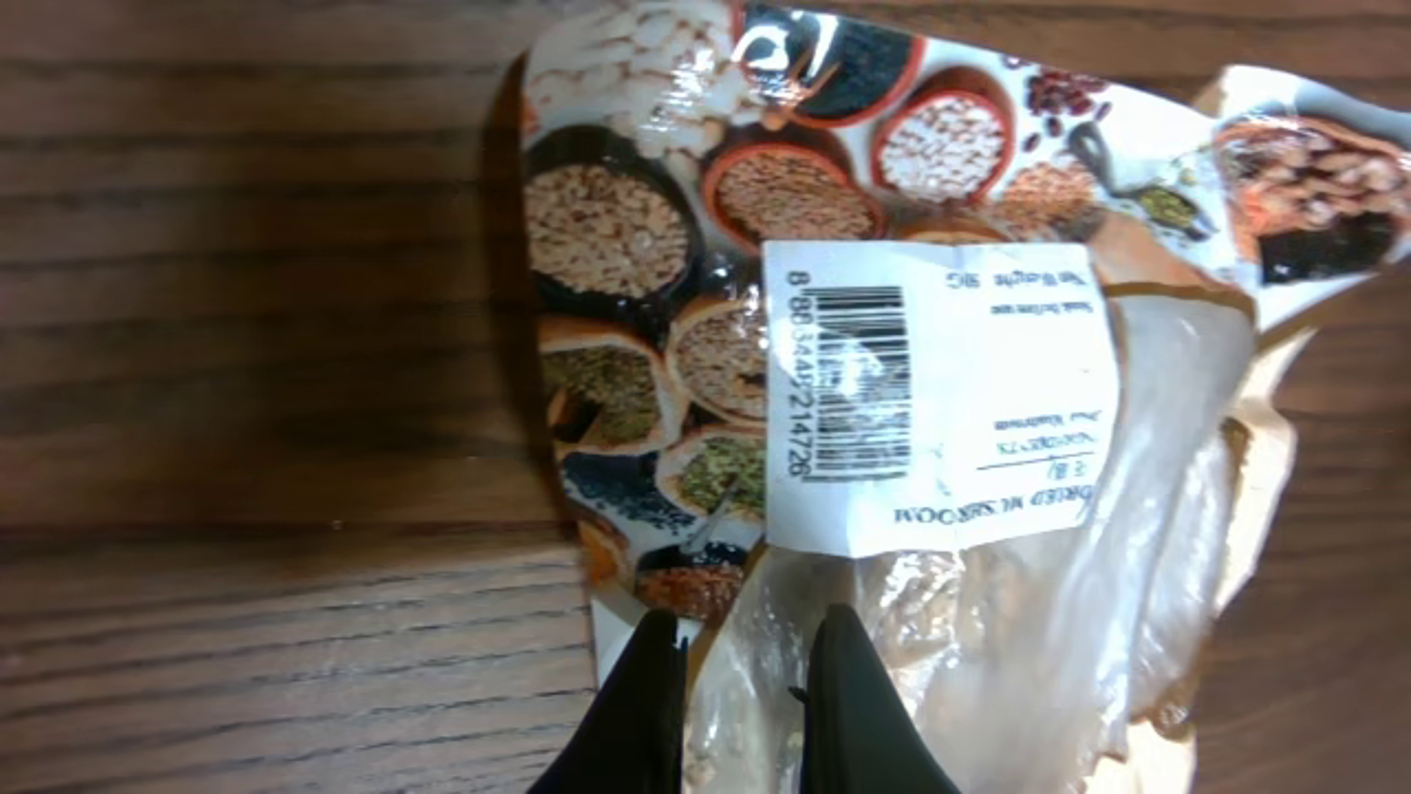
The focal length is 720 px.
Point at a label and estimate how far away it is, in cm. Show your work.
Pixel: (942, 356)
Edges: (942, 245), (942, 548)
Size in pixels = 548 - 245 = 303 px
True size ≈ 4.0 cm
Depth = focal length * true size / size in pixels = 720 * 4.0 / 303 = 9.5 cm
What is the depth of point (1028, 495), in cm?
10.2
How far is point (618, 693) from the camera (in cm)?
7.0
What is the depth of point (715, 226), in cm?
8.6
